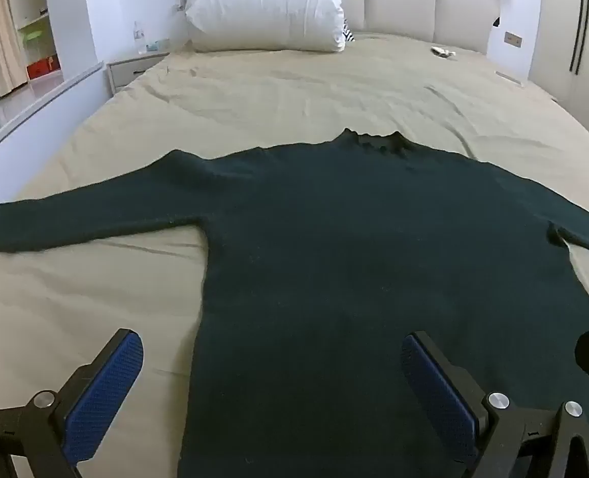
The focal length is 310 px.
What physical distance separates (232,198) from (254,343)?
197mm

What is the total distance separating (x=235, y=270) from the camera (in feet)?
1.01

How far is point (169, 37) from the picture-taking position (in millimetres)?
1444

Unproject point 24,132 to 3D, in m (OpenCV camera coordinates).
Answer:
(-1.119, -0.463, 0.896)

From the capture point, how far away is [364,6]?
1335 millimetres

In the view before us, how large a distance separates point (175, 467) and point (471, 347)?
0.27 meters

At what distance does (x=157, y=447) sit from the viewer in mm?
183

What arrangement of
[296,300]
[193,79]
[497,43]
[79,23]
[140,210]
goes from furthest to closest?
[497,43] → [79,23] → [193,79] → [140,210] → [296,300]

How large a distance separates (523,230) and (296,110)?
0.49 meters

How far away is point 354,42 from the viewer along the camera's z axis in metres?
1.21

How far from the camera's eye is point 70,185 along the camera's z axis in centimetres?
43.3

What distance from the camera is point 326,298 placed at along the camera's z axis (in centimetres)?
28.5

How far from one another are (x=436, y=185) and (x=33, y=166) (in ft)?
4.79

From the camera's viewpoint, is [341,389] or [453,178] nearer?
[341,389]

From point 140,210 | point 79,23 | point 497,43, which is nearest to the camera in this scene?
point 140,210

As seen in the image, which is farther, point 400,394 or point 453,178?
point 453,178

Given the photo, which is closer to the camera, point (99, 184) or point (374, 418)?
point (374, 418)

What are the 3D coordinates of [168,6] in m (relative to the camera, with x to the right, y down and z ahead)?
(-0.730, -1.411, 1.398)

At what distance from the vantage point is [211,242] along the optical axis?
334 mm

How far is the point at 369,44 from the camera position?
120.4 centimetres

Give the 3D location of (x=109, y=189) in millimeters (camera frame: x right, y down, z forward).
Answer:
(-270, -75, 402)

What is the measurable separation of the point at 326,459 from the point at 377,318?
13.3cm

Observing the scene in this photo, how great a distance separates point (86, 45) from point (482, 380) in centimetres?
208.5
